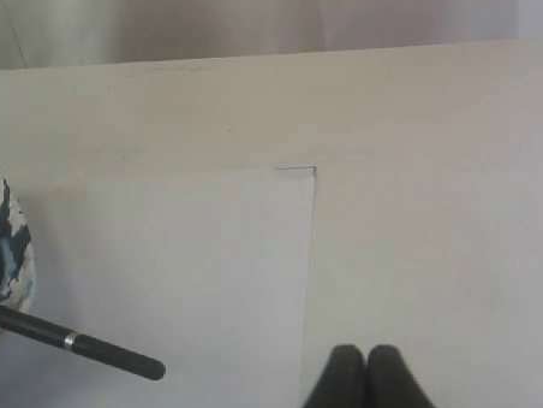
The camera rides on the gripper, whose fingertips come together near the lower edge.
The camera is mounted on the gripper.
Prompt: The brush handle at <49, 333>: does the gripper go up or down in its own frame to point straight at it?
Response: down

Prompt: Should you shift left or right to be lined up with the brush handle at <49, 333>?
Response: left

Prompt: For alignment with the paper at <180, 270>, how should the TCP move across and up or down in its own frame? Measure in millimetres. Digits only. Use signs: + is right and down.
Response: -114, 87

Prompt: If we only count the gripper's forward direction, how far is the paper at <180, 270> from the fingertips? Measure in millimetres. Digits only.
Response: 262

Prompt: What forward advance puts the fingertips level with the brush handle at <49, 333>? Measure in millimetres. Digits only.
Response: 152

